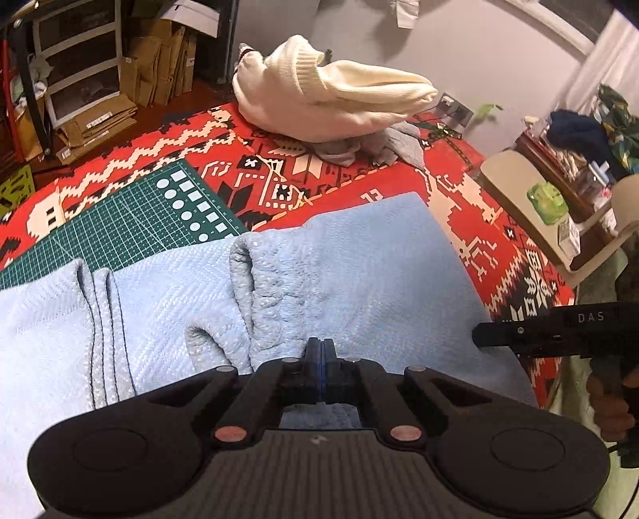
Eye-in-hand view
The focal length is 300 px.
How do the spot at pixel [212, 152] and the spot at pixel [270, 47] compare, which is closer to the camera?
spot at pixel [212, 152]
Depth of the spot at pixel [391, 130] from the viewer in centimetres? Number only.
38.2
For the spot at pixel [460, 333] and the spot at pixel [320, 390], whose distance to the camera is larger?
spot at pixel [460, 333]
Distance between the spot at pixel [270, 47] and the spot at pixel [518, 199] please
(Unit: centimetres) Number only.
146.9
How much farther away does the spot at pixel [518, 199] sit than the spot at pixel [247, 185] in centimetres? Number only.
27.8
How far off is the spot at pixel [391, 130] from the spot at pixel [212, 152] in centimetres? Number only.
24.8
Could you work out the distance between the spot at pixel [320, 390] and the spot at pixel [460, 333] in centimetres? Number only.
15.4
